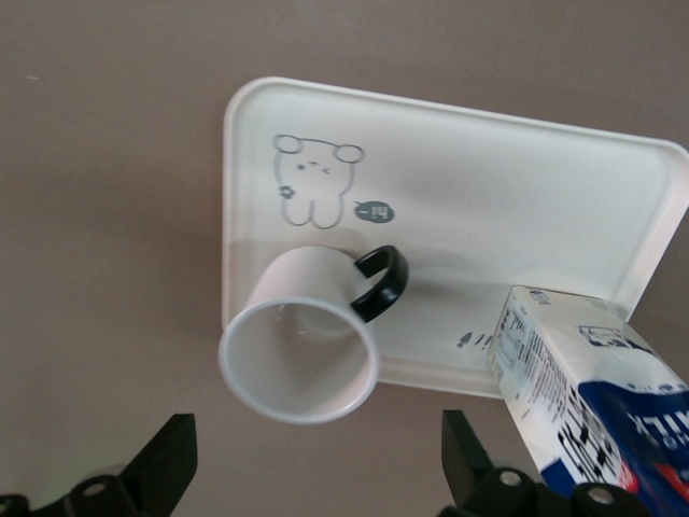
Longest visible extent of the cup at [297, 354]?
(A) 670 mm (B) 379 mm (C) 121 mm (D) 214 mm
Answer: C
